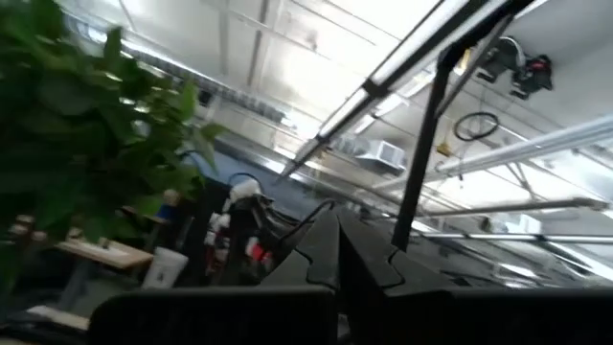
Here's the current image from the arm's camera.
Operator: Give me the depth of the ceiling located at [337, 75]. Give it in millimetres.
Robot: About 3221 mm from the camera.
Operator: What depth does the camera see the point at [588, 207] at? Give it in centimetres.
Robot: Its depth is about 363.5 cm.
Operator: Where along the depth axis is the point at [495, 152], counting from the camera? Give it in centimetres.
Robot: I'd say 353.9 cm.
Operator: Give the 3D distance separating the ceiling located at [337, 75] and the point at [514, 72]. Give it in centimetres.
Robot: Approximately 157.3 cm.
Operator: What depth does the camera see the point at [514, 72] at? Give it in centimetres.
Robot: Approximately 253.8 cm.
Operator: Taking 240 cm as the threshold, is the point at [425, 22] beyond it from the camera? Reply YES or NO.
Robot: NO.
